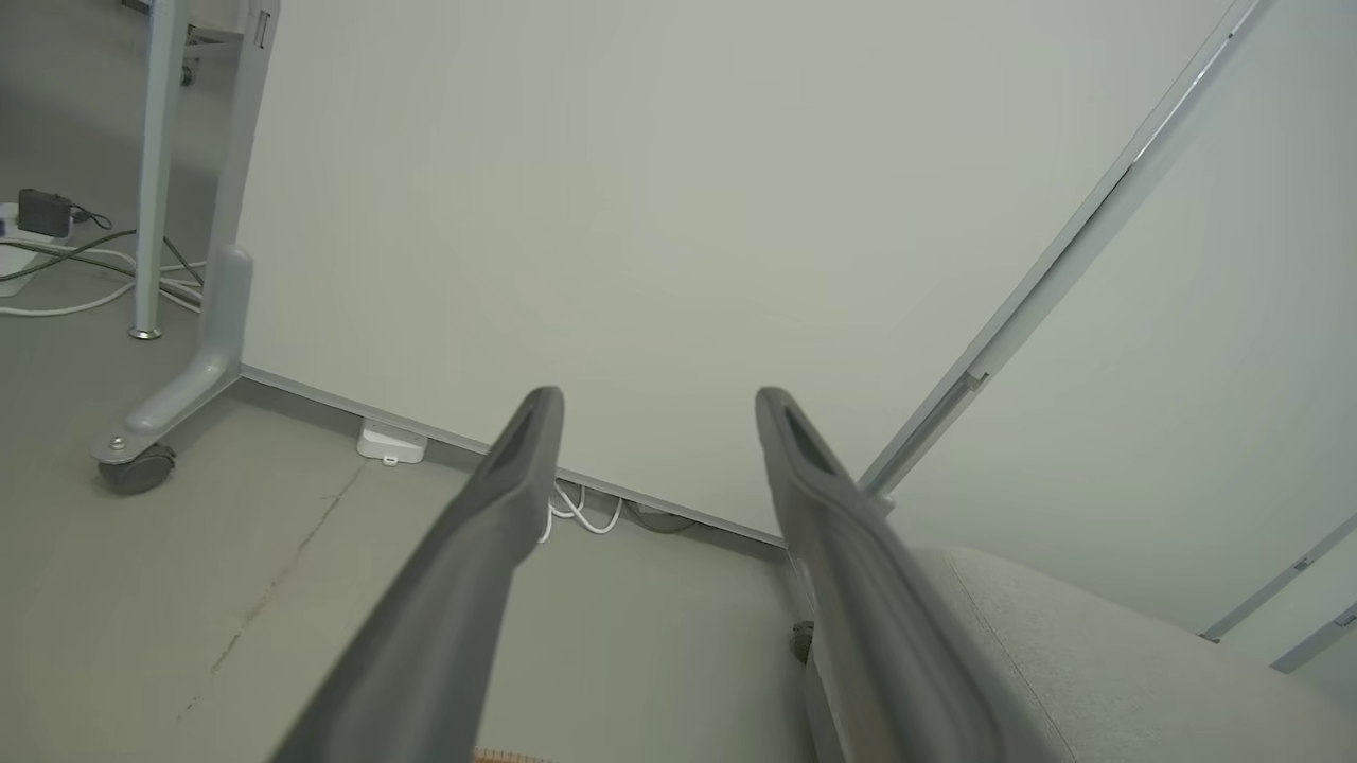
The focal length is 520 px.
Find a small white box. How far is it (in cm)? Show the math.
Location: (388, 443)
Edges: (360, 435), (423, 456)
Span in the image = √((423 - 360)² + (456 - 435)²) = 66 px
Physical span ≈ 9.4 cm
Distance = focal length × physical span / span in the image = 520 × 9.4 / 66 = 74.1 cm
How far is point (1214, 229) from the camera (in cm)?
72.5
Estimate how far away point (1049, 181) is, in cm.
67.8
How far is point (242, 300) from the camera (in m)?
0.654
